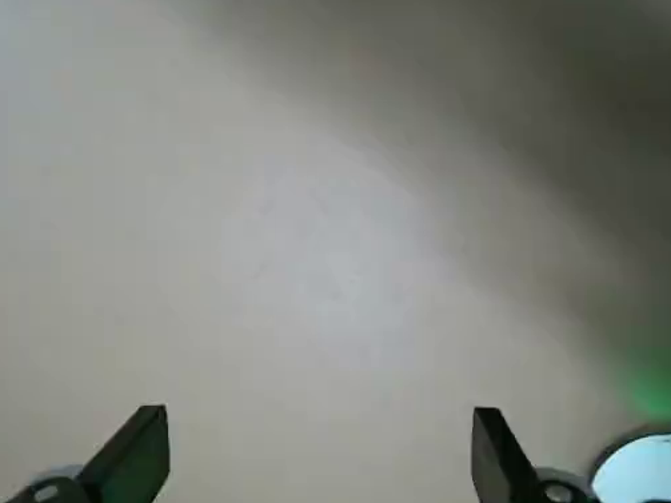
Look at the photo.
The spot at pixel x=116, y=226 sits 498 mm from the camera.
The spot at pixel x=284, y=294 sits 533 mm from the camera.
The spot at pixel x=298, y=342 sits 550 mm from the camera.
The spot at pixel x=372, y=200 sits 509 mm from the camera.
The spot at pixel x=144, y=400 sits 557 mm from the camera.
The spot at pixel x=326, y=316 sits 544 mm from the camera.
